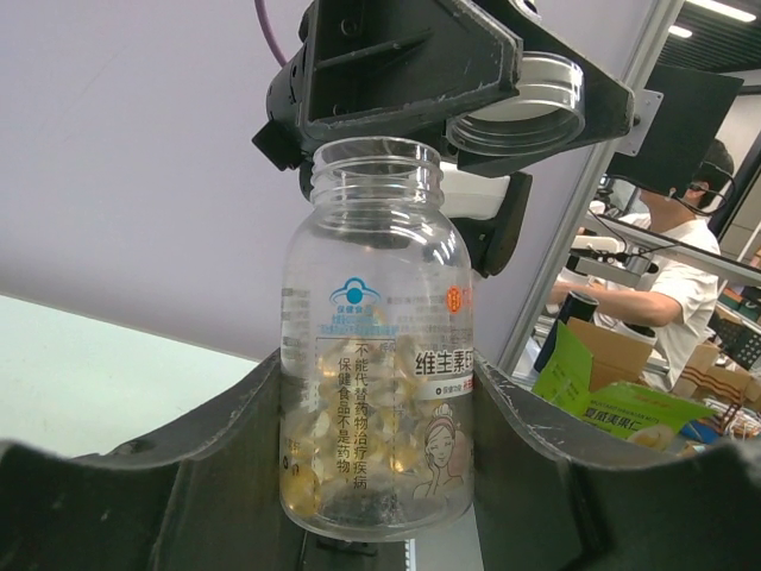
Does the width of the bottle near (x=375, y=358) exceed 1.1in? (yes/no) yes
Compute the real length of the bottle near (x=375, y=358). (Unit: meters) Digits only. 0.092
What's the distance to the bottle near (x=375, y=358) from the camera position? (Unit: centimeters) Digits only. 10.4
